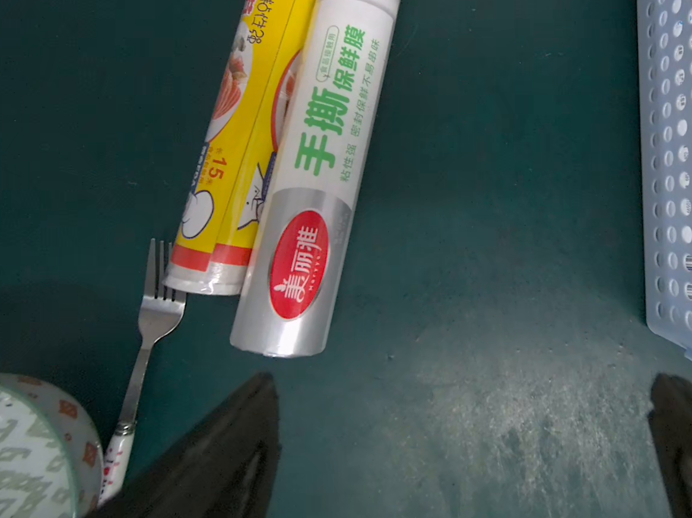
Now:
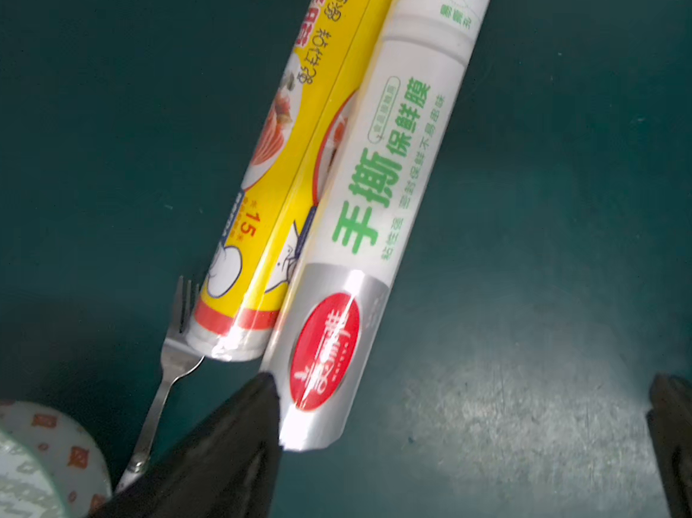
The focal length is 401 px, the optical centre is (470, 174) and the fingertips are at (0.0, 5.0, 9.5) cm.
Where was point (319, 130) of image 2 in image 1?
[272, 83]
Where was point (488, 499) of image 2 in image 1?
[467, 398]
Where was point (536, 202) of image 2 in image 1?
[471, 130]
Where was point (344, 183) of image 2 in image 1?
[299, 119]
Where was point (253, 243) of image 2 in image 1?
[222, 185]
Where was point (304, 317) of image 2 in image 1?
[276, 237]
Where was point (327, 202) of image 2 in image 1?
[286, 142]
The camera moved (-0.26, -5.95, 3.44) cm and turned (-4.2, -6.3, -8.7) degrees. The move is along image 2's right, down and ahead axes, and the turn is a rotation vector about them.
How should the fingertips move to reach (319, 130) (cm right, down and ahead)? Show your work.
Same point in image 1: (272, 83)
Lens distortion: small
With the camera's turn undone = (272, 83) rotated by (4.2, 6.3, 8.7) degrees = (338, 31)
Parallax in y = 31 - 130 = -99 px
Pixels from centre = 31 - 174 = -143 px
Depth = (focal length * move down - pixels from centre * move ahead) / parallax = (401 * (-5.95) - (-143) * 3.44) / (-99) = (-2385.95 - (-491.92)) / (-99) = -1894.03 / (-99) = 19.1 cm
Right of the camera = (x - centre x) * depth / focal length = (319 - 470) * 19.1 / 401 = -7.2 cm
Down from the camera = (y - centre y) * depth / focal length = (130 - 174) * 19.1 / 401 = -2.1 cm
Offset = (right, down, depth) - fingertips = (-7.2, -2.1, 19.1) - (0.0, 5.0, 9.5) = (-7.2, -7.1, 9.6) cm
If I closed now, would that point be between the fingertips? no
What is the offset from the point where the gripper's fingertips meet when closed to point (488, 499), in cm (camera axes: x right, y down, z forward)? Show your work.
Same point in image 1: (467, 398)
Lens distortion: small
With the camera's turn undone = (467, 398) rotated by (4.2, 6.3, 8.7) degrees = (480, 361)
Parallax in y = 361 - 499 = -138 px
Pixels from centre = 361 - 174 = 187 px
Depth = (focal length * move down - pixels from centre * move ahead) / parallax = (401 * (-5.95) - 187 * 3.44) / (-138) = (-2385.95 - 643.28) / (-138) = -3029.23 / (-138) = 22.0 cm
Right of the camera ~ 1.0 cm
Down from the camera ~ 16.8 cm
Offset = (right, down, depth) - fingertips = (1.0, 16.8, 22.0) - (0.0, 5.0, 9.5) = (1.0, 11.8, 12.5) cm
If I closed now, would that point be between the fingertips? no
